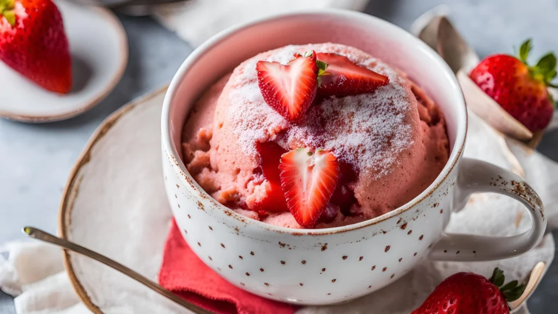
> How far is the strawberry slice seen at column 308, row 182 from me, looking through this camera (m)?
About 0.257m
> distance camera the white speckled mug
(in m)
About 0.253m
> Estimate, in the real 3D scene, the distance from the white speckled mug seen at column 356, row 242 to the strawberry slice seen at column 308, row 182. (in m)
About 0.023m
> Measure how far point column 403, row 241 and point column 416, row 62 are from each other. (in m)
About 0.073m
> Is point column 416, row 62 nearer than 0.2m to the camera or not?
No
